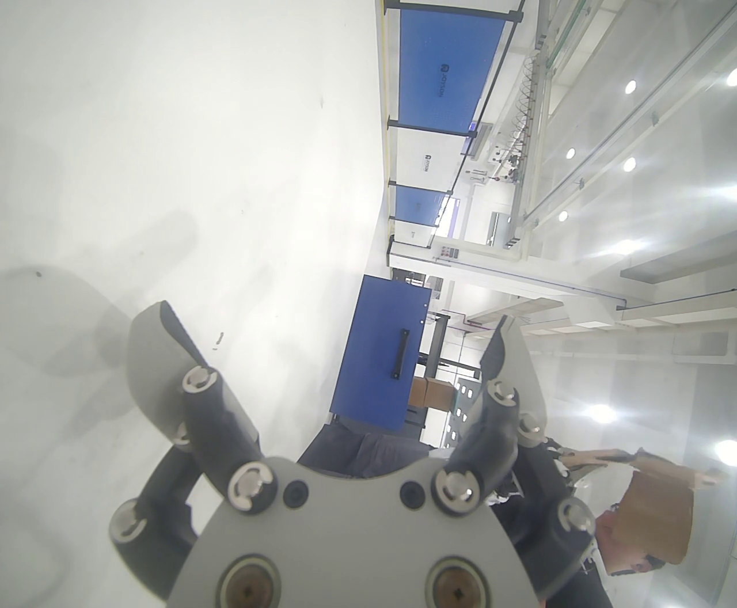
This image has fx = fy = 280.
The camera sees the spot at (155, 285) at a depth of 0.1 m.
Between the spot at (102, 281) and the spot at (490, 269), the lens is nearest to the spot at (102, 281).
The camera sees the spot at (305, 245) at a depth of 0.3 m.
The z-distance from the camera to the spot at (429, 98) is 3.1 m.
The spot at (418, 124) is at a depth of 3.5 m.
Seen from the camera, the spot at (578, 264) lies at a depth of 5.3 m.
The vector from the spot at (429, 98) to the spot at (155, 285) has a length of 4.0 m.
As the crow flies, the spot at (578, 264) to the spot at (490, 269) is 1.6 m.
